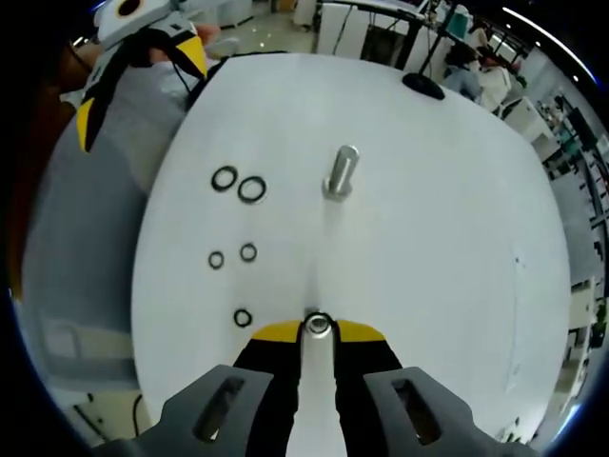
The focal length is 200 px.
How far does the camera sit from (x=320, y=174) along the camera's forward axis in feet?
0.73

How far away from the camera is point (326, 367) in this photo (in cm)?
16.1

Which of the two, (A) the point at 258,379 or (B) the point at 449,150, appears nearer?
(A) the point at 258,379

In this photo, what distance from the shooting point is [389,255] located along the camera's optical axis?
0.653 ft

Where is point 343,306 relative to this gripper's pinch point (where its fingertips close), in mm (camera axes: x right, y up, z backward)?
(25, -7, -55)

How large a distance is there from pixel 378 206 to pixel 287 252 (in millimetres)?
111

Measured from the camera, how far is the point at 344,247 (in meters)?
0.20

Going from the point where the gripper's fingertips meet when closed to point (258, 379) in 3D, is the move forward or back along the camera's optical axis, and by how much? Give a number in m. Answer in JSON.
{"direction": "back", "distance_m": 0.072}

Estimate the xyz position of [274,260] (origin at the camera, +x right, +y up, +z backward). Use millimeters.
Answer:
(-36, -26, -189)

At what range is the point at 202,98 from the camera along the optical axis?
0.864 feet

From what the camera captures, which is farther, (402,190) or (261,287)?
(402,190)

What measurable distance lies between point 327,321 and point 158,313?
185 mm

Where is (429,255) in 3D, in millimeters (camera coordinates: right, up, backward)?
(133, -26, -202)

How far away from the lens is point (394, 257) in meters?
0.20

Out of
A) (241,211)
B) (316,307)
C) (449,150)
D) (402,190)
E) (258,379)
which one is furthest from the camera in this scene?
(449,150)

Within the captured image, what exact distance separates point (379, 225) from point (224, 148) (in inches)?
8.37

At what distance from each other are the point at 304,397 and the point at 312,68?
1.692ft

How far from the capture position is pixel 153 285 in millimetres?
168

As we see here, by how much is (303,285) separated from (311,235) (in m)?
0.05

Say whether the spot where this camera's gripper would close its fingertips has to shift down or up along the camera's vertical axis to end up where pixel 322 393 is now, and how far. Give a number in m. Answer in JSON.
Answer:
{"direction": "down", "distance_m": 0.095}

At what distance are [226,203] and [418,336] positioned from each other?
25.2cm

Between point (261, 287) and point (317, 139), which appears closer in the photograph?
point (261, 287)

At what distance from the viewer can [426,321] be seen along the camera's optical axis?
179mm

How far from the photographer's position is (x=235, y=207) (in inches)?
8.01

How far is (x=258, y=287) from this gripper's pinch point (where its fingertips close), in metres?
0.08

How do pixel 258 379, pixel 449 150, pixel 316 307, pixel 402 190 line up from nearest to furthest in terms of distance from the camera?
1. pixel 258 379
2. pixel 316 307
3. pixel 402 190
4. pixel 449 150

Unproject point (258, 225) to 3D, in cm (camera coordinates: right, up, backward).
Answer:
(-5.5, 0.8, -19.9)
